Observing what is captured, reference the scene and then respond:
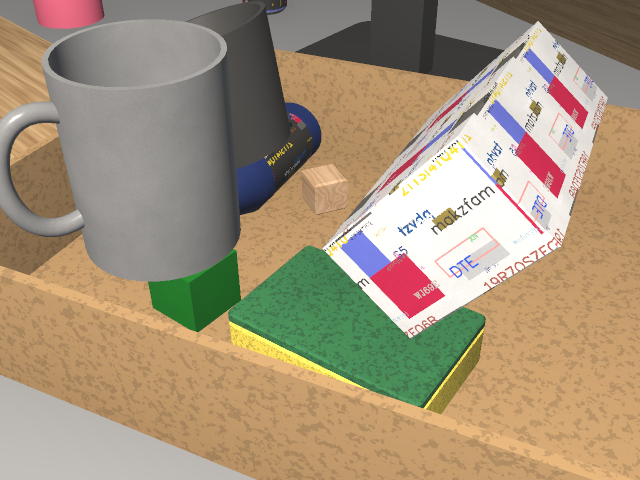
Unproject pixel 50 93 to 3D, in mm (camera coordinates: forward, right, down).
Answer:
(335, -126, -68)

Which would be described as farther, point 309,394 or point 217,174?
point 217,174

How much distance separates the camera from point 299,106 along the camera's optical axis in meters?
0.532

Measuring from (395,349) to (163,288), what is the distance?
0.137 metres

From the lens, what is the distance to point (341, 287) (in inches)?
14.96

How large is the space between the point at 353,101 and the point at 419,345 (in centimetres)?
25.2

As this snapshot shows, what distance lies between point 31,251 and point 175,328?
18.8cm

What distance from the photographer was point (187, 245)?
37.1cm

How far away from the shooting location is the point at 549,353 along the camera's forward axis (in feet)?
1.256

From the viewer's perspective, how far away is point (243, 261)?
0.452m

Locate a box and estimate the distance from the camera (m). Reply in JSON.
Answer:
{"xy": [476, 187], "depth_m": 0.291}

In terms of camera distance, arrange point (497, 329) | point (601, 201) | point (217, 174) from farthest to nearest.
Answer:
point (601, 201) → point (497, 329) → point (217, 174)

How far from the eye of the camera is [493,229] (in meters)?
0.297

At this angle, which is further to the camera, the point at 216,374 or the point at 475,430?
the point at 216,374

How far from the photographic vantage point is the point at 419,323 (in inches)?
13.35

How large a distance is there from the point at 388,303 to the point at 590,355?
4.81 inches

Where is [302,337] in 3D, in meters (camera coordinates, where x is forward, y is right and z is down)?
(0.349, -0.008, 0.047)

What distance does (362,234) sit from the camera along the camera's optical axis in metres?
0.327

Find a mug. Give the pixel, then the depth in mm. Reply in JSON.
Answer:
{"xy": [138, 147], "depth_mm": 331}
